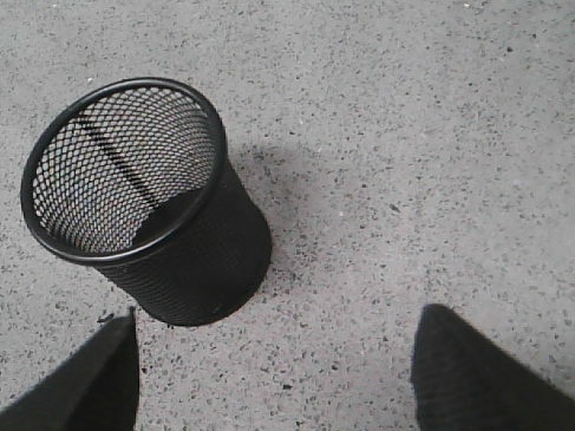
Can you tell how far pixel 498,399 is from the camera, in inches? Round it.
3 inches

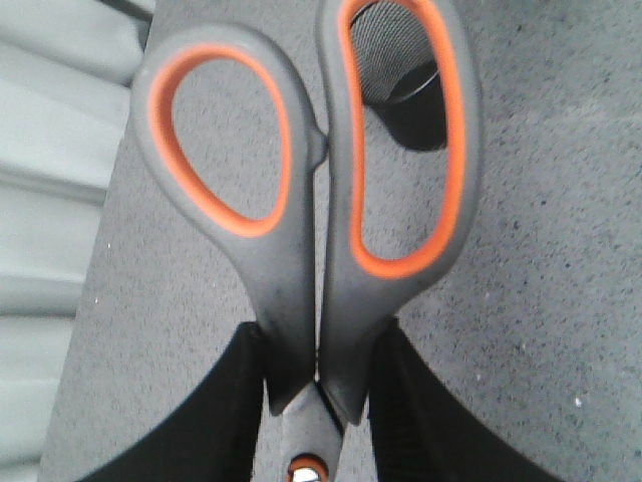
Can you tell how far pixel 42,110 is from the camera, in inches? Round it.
21 inches

